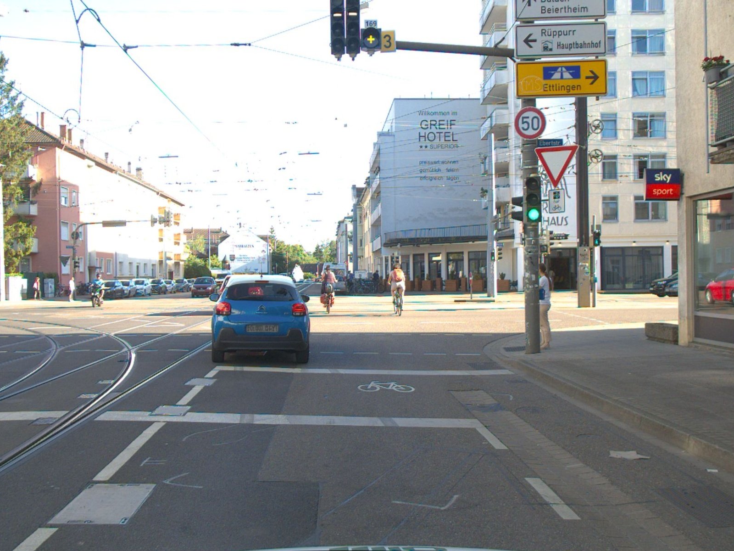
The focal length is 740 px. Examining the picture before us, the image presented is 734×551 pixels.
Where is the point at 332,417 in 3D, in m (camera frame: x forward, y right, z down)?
(8.23, -0.39, 1.50)

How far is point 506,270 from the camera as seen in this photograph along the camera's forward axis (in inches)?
2282

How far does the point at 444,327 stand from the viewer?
20.8 metres

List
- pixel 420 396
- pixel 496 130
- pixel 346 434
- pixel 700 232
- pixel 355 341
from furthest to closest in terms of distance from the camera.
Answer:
pixel 496 130, pixel 355 341, pixel 700 232, pixel 420 396, pixel 346 434

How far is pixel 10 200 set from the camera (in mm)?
59684

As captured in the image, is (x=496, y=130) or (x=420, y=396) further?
(x=496, y=130)

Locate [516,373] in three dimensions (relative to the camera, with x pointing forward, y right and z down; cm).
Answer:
(1200, 241, 150)

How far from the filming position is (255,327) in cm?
1216

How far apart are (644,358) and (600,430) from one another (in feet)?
16.9

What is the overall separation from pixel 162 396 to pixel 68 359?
5137mm

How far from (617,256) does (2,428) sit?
2036 inches

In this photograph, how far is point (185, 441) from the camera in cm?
686

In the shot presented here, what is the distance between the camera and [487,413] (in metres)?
8.93

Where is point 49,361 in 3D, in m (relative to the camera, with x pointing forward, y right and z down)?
(13.30, -5.74, 1.47)

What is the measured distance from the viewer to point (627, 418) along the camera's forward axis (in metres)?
8.08

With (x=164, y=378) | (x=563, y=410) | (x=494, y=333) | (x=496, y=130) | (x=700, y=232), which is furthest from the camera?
(x=496, y=130)

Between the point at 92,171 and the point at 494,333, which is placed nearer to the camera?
the point at 494,333

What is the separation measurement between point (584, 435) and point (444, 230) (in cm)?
5791

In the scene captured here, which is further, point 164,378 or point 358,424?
point 164,378

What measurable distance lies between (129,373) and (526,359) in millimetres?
6602

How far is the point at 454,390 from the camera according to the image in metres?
10.5

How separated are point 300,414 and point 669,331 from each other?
8977 mm

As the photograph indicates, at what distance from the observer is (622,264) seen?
54.0 m
